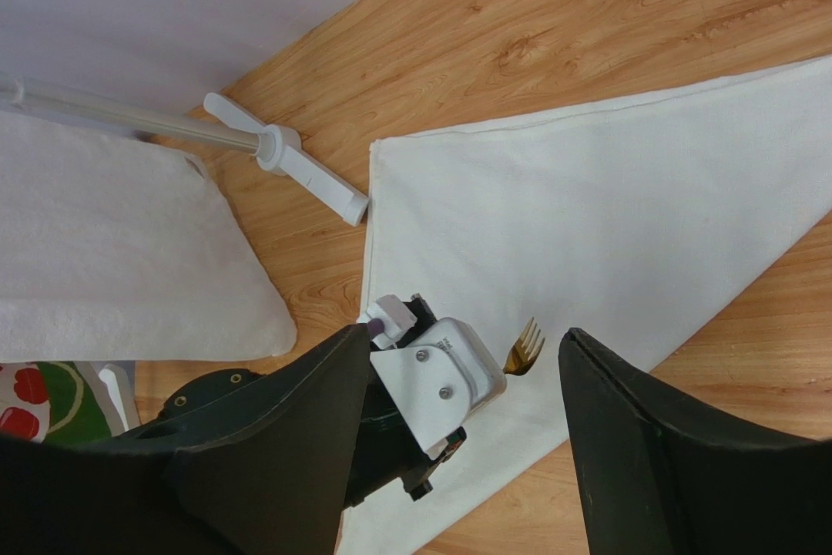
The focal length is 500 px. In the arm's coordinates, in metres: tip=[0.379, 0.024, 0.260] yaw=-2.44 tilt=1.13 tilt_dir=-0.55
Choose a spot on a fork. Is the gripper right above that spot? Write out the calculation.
Fork: pixel (526, 348)
Going straight down, the gripper lands at: (659, 342)
Error right in the picture ≈ -0.099 m
Error up in the picture ≈ -0.003 m
Picture right, in the arm's axes = (cos(yaw), sin(yaw)) = (cos(-2.44), sin(-2.44)) = (-0.764, -0.645)
Picture up, in the arm's axes = (-sin(yaw), cos(yaw)) = (0.645, -0.764)
Move = error right × picture right + error up × picture up = -0.099 × (-0.764, -0.645) + (-0.003) × (0.645, -0.764) = (0.074, 0.066) m
Goal = tip + move = (0.379, 0.024) + (0.074, 0.066) = (0.453, 0.090) m
Distance to move = √(0.074² + 0.066²) = 0.099 m
Lined up (within 0.02 m)? 0.099 ≥ 0.02, so no
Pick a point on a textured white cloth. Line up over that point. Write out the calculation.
Textured white cloth: pixel (595, 216)
Going straight down, the gripper lands at: (659, 342)
Error right in the picture ≈ -0.041 m
Error up in the picture ≈ 0.097 m
Picture right, in the arm's axes = (cos(yaw), sin(yaw)) = (cos(-2.44), sin(-2.44)) = (-0.764, -0.645)
Picture up, in the arm's axes = (-sin(yaw), cos(yaw)) = (0.645, -0.764)
Move = error right × picture right + error up × picture up = -0.041 × (-0.764, -0.645) + 0.097 × (0.645, -0.764) = (0.094, -0.048) m
Goal = tip + move = (0.379, 0.024) + (0.094, -0.048) = (0.473, -0.024) m
Distance to move = √(0.094² + (-0.048)²) = 0.106 m
Lined up already (within 0.02 m)? 0.106 ≥ 0.02, so no
